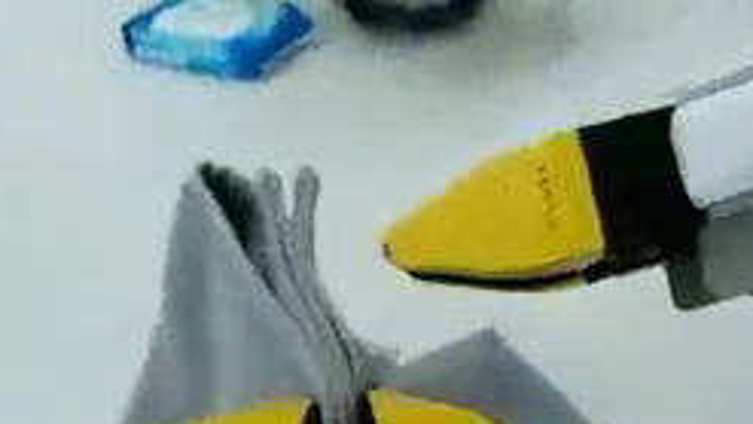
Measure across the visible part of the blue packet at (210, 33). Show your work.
Physical size: about 18.9 cm
Opposite edges: (123, 33), (315, 33)
Size in pixels = 315 - 123 = 192 px
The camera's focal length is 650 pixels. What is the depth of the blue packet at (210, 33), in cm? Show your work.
Distance from the camera = focal length * physical size / size in pixels = 650 * 18.9 / 192 = 64.0 cm
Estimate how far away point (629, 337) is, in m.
0.310
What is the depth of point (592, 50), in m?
0.610
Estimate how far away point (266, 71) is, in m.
0.589
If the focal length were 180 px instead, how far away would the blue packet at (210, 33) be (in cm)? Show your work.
Distance from the camera = focal length * physical size / size in pixels = 180 * 18.9 / 192 = 17.7 cm
